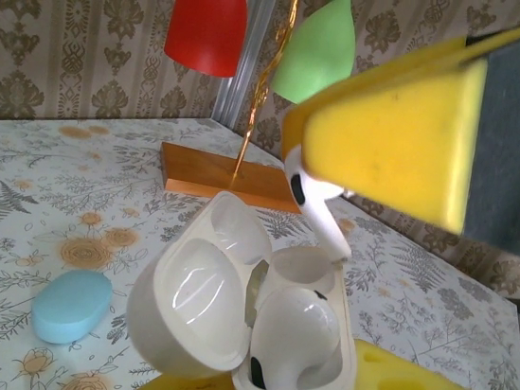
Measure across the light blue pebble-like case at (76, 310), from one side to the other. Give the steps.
Real size ≈ 4.5 cm
Edges: (49, 283), (93, 328)
Apparent size = sqrt((93 - 49)^2 + (328 - 283)^2) = 63 px
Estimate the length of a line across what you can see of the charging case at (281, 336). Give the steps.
Real size ≈ 3.8 cm
Edges: (155, 258), (354, 381)
Apparent size = sqrt((354 - 155)^2 + (381 - 258)^2) = 234 px
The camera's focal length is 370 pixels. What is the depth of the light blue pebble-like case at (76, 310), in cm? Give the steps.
Distance from the camera = focal length * real size / apparent size = 370 * 4.5 / 63 = 26.4 cm
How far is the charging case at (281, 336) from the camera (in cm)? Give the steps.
Distance from the camera = focal length * real size / apparent size = 370 * 3.8 / 234 = 6.0 cm
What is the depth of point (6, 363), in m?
0.232
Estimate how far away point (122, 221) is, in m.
0.397
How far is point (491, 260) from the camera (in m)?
0.674
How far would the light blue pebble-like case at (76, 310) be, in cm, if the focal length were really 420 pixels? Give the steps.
Distance from the camera = focal length * real size / apparent size = 420 * 4.5 / 63 = 30.0 cm
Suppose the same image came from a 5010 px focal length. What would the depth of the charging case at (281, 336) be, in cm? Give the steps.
Distance from the camera = focal length * real size / apparent size = 5010 * 3.8 / 234 = 81.4 cm
